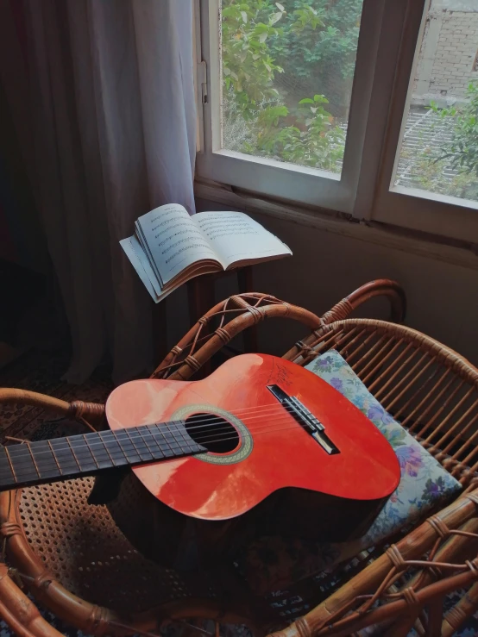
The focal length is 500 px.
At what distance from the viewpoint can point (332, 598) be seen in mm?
585

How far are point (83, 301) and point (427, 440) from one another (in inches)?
41.1

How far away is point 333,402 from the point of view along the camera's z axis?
0.86 metres

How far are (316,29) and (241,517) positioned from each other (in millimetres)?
1035

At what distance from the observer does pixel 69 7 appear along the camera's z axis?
1142 mm

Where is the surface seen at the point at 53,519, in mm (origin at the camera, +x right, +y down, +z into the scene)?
(-278, 302, 754)

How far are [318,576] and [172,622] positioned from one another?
0.74ft

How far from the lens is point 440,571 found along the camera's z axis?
0.59m

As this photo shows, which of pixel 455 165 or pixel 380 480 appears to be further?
pixel 455 165

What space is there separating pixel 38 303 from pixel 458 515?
138 cm

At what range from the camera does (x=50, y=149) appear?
1.37 metres

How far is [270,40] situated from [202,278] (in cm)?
60

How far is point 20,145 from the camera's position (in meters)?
1.49

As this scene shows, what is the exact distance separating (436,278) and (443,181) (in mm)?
217

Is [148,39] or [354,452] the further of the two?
[148,39]

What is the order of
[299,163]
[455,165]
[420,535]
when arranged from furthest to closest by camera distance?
[299,163] > [455,165] > [420,535]

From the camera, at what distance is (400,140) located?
3.55 feet

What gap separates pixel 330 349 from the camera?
104cm

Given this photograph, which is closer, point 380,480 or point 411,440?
point 380,480

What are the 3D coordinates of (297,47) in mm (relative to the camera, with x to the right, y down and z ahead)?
(135, -629, 1165)

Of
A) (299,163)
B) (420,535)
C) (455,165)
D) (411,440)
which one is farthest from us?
(299,163)

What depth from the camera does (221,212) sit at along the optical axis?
4.21 feet

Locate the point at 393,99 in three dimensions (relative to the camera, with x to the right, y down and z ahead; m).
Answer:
(0.32, -0.46, 1.04)
